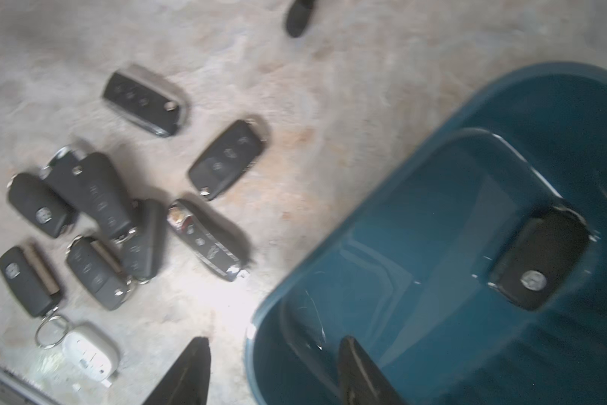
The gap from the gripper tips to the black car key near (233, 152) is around 140 mm.
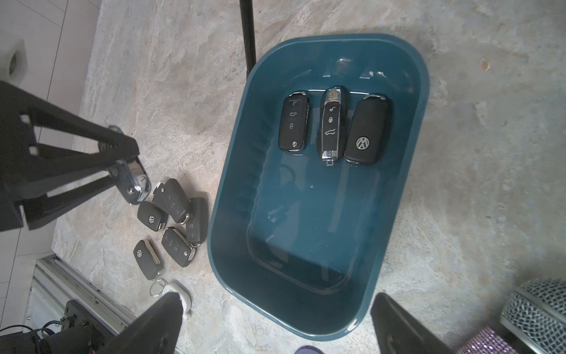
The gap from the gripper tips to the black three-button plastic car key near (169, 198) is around 275 mm.
